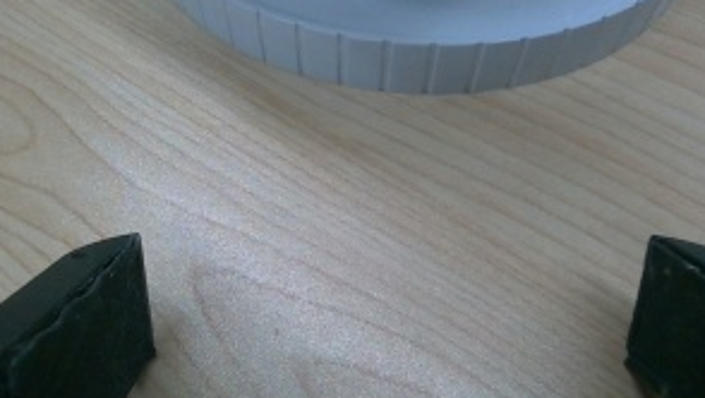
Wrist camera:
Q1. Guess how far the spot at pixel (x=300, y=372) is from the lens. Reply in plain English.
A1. The camera depth at the spot at pixel (x=300, y=372) is 93 mm.

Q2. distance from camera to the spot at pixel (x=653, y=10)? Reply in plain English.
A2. The spot at pixel (x=653, y=10) sits 131 mm from the camera.

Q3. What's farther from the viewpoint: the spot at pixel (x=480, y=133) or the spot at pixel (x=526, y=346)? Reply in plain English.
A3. Checking the spot at pixel (x=480, y=133) against the spot at pixel (x=526, y=346), the farther from the camera turns out to be the spot at pixel (x=480, y=133).

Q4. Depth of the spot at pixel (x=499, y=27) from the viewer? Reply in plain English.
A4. The camera is separated from the spot at pixel (x=499, y=27) by 118 mm.

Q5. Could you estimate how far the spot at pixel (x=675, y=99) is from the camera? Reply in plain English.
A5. The z-distance from the camera to the spot at pixel (x=675, y=99) is 125 mm.

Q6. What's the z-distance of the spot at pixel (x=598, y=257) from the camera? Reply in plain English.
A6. In this image, the depth of the spot at pixel (x=598, y=257) is roughly 105 mm.

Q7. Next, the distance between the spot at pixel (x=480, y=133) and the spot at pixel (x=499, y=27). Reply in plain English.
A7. Measured in 3D, the distance from the spot at pixel (x=480, y=133) to the spot at pixel (x=499, y=27) is 23 mm.

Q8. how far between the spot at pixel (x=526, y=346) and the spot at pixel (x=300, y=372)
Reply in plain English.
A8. A straight line from the spot at pixel (x=526, y=346) to the spot at pixel (x=300, y=372) would be 42 mm long.

